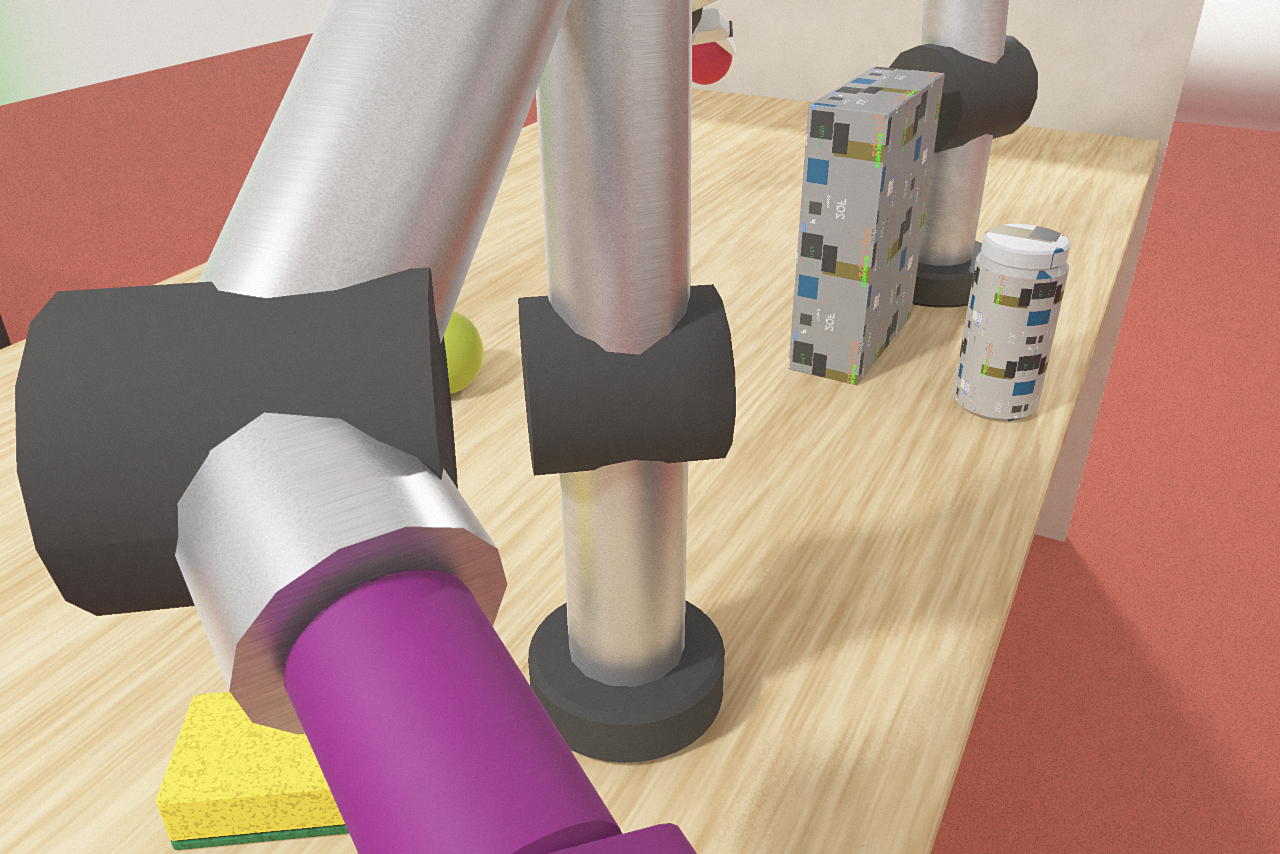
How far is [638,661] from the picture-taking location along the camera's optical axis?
518 mm

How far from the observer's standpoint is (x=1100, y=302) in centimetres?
102.0

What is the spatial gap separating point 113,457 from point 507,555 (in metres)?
0.465

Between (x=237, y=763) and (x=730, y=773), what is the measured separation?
0.788 ft

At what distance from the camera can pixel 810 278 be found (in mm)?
849

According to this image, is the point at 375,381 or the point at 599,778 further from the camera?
the point at 599,778

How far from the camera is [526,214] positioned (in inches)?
49.44

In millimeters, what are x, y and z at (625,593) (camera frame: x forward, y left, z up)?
(495, 7, -80)

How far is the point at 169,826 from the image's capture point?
1.558 feet

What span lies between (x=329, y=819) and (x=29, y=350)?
1.081 ft

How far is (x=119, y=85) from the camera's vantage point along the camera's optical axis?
5.200 metres

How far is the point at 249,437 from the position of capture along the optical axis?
221mm

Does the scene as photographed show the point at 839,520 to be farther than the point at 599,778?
Yes

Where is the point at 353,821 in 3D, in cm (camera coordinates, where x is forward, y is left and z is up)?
(18.4, 5.2, -7.1)

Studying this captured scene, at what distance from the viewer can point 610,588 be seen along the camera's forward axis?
49.4 centimetres

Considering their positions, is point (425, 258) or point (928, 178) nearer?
point (425, 258)

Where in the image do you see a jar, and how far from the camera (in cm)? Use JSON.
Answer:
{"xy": [1011, 321], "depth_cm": 77.2}

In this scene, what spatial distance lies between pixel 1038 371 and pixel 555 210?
517mm
